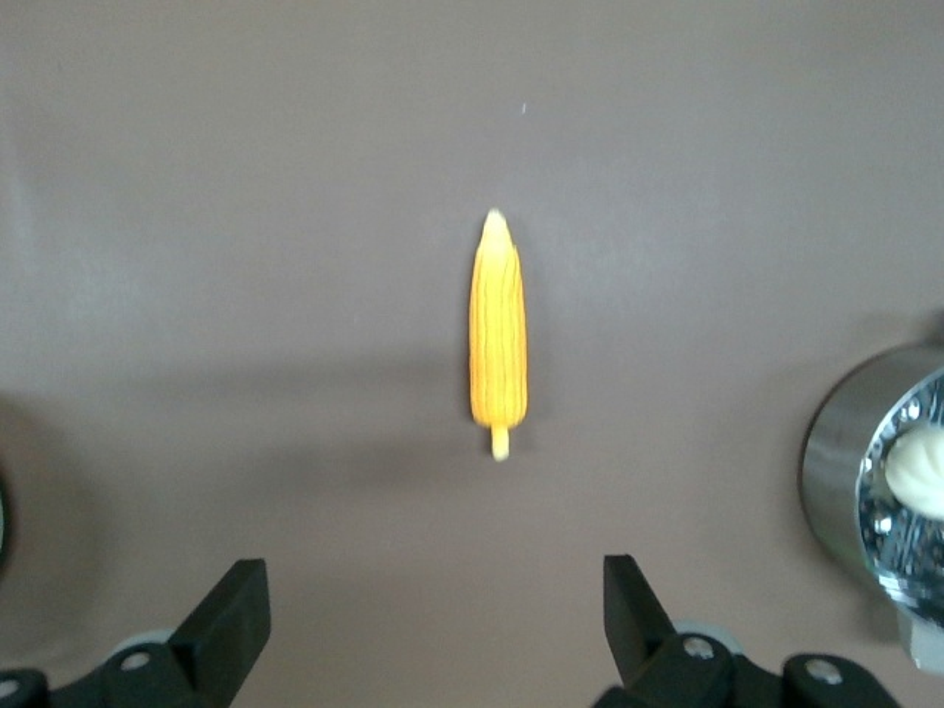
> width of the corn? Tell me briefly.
About 46 mm, judging by the image.
